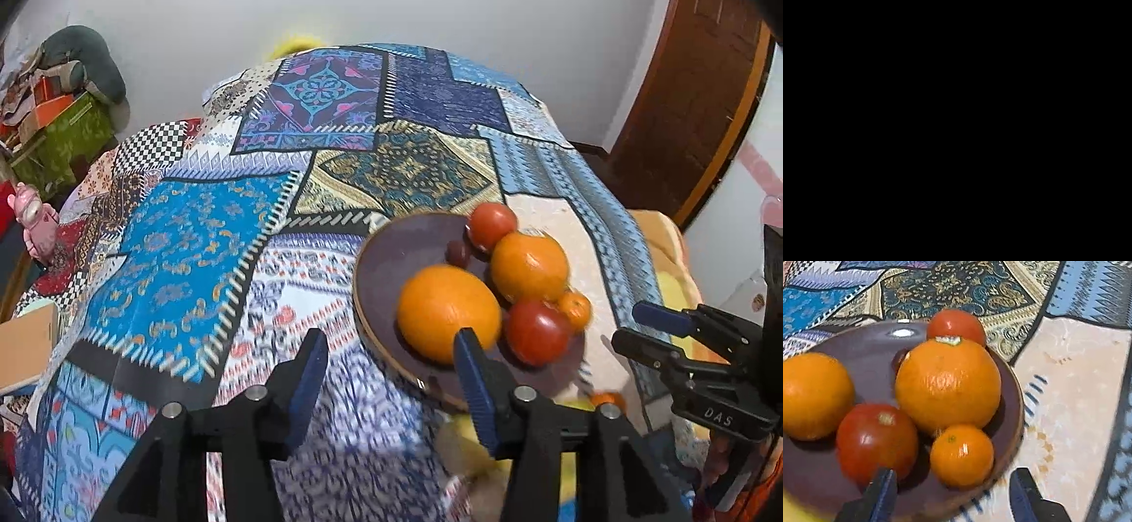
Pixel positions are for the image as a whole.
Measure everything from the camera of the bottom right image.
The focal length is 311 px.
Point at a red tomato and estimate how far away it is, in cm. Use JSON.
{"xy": [877, 443], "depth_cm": 15.8}
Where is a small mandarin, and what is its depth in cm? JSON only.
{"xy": [962, 456], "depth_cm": 16.1}
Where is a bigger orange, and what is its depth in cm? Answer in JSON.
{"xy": [948, 391], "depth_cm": 17.6}
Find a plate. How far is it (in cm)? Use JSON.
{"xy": [1012, 416], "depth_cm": 20.3}
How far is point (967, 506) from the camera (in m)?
0.174
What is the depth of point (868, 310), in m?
0.317
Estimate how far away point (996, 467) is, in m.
0.176
